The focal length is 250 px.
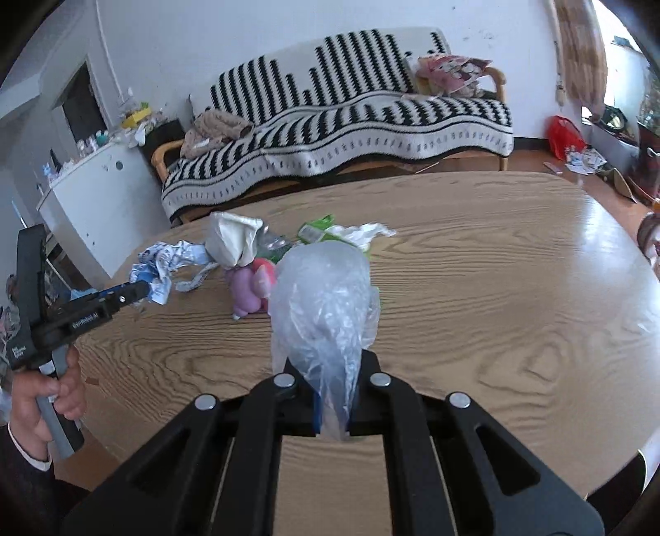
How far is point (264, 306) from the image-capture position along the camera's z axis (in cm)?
28.3

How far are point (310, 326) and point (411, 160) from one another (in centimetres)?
93.4

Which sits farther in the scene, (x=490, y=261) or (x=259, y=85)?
(x=259, y=85)

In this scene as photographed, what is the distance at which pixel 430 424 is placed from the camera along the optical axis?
0.064 m

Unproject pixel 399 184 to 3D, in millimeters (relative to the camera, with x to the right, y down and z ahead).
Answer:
(122, -153, 424)

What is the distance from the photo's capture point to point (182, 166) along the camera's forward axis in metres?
1.011

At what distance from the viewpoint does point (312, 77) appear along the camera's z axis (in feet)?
3.555

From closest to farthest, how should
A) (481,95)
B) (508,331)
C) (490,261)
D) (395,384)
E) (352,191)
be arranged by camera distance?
1. (395,384)
2. (508,331)
3. (490,261)
4. (352,191)
5. (481,95)

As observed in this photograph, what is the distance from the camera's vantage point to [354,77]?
106.4 cm

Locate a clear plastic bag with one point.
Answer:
(324, 301)

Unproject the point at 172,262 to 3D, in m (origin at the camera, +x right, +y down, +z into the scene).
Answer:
(-0.172, -0.008, 0.234)

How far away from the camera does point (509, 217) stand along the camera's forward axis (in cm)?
29.9

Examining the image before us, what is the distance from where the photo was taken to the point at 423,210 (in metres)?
0.356

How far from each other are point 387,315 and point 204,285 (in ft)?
0.909

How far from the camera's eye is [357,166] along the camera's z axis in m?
0.898

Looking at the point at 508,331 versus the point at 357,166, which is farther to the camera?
the point at 357,166

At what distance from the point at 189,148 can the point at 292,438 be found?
1.425m

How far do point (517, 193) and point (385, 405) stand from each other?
0.439 metres
